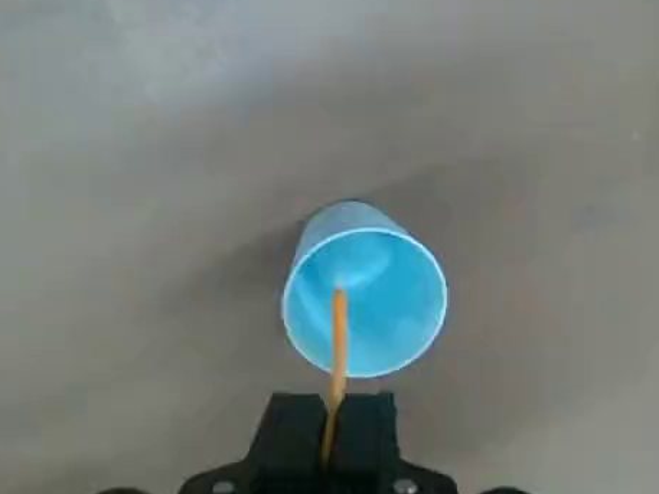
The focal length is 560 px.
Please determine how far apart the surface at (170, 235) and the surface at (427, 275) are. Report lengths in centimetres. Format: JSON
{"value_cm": 14.6}
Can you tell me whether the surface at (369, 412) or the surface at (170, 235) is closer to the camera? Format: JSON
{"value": "surface at (369, 412)"}
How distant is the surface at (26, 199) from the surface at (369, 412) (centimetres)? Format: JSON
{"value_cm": 25.3}
